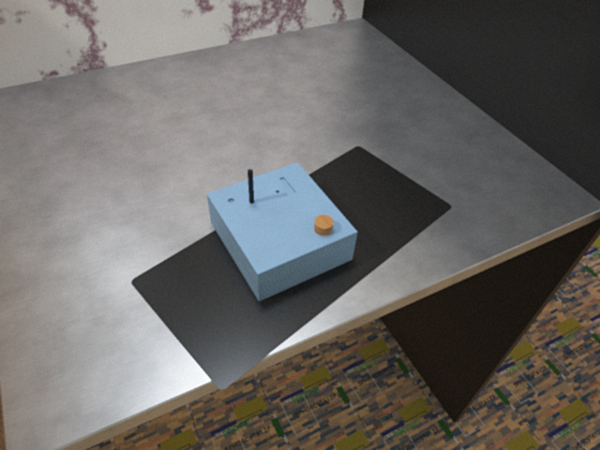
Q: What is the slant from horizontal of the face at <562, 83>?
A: 90 degrees
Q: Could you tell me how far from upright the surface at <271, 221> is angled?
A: 90 degrees
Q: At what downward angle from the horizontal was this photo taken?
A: 47 degrees
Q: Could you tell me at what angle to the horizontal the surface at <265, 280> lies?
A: 90 degrees
